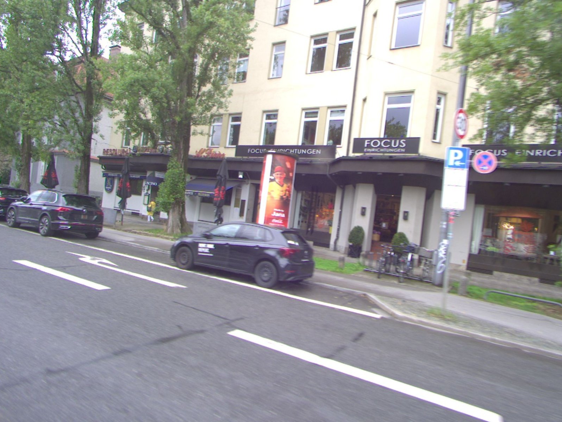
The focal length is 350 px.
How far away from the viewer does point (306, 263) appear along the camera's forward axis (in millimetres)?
8335

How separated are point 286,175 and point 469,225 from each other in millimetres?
8643

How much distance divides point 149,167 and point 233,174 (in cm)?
713

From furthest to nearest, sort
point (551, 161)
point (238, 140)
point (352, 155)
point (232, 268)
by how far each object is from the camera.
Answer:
point (238, 140), point (352, 155), point (551, 161), point (232, 268)

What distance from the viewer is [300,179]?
20405 millimetres

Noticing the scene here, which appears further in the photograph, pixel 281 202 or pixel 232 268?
pixel 281 202

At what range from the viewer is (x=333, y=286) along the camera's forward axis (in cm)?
905

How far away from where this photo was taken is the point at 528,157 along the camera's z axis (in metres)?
8.22

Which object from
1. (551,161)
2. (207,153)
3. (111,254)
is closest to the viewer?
(111,254)

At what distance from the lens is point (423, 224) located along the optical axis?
1617 centimetres

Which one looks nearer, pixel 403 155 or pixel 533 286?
pixel 533 286

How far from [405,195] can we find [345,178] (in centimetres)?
350

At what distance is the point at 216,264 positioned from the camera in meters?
8.75

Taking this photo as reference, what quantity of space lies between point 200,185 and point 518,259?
741 inches

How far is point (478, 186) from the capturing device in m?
15.0

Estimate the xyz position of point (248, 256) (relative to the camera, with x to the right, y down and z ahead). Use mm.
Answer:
(-762, 1046, 8250)

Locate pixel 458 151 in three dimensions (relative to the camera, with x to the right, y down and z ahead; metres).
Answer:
(3.52, -1.14, 6.72)

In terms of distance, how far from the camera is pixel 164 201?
56.0 ft

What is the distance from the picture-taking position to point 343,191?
18.9 metres

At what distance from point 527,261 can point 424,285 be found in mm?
9755

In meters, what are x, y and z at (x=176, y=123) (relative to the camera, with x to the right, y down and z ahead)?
(-4.92, -3.97, 16.74)

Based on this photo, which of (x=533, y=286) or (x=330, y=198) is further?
(x=330, y=198)

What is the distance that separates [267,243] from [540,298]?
8629 millimetres
